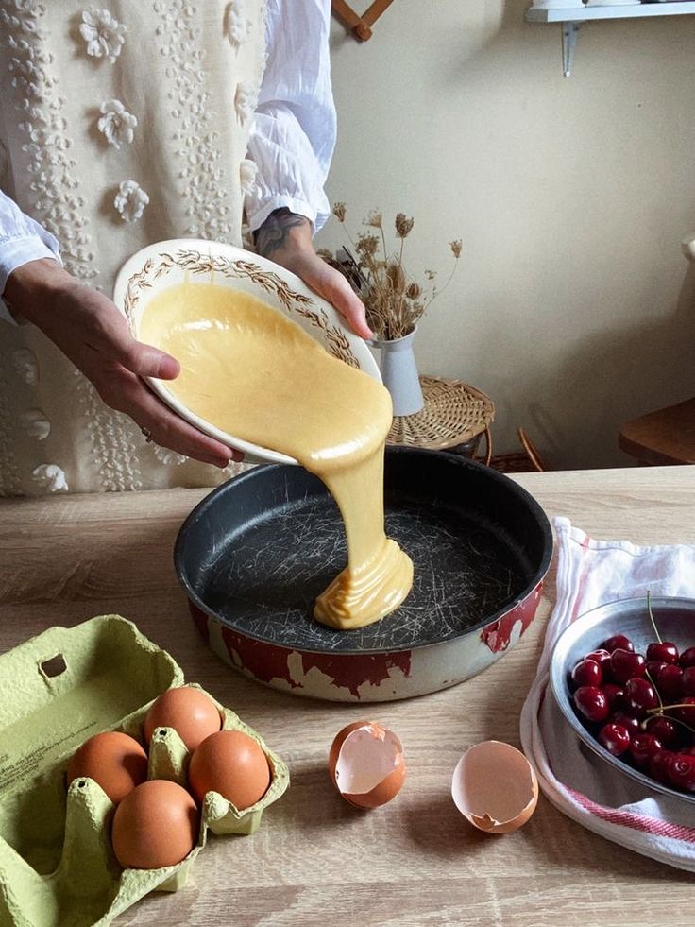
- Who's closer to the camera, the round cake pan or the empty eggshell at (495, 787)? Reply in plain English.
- Out of the round cake pan and the empty eggshell at (495, 787), closest to the camera is the empty eggshell.
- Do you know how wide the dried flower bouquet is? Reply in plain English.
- The width of the dried flower bouquet is 17.2 cm.
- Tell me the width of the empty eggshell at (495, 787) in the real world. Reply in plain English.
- Edge to edge, the empty eggshell at (495, 787) spans 4.9 cm.
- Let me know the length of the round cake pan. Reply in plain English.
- The length of the round cake pan is about 25.9 cm.
